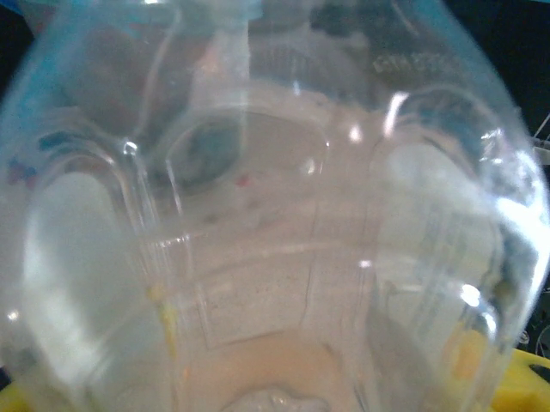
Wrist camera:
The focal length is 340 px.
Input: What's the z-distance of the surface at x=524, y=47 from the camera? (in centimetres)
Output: 50.6 centimetres
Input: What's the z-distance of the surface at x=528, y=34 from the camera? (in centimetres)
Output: 49.4 centimetres
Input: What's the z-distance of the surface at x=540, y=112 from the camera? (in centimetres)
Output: 55.2 centimetres
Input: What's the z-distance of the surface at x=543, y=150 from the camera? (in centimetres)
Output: 55.4 centimetres
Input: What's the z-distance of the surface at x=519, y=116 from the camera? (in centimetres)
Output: 57.1 centimetres
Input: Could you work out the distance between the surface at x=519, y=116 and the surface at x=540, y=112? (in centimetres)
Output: 2.9 centimetres
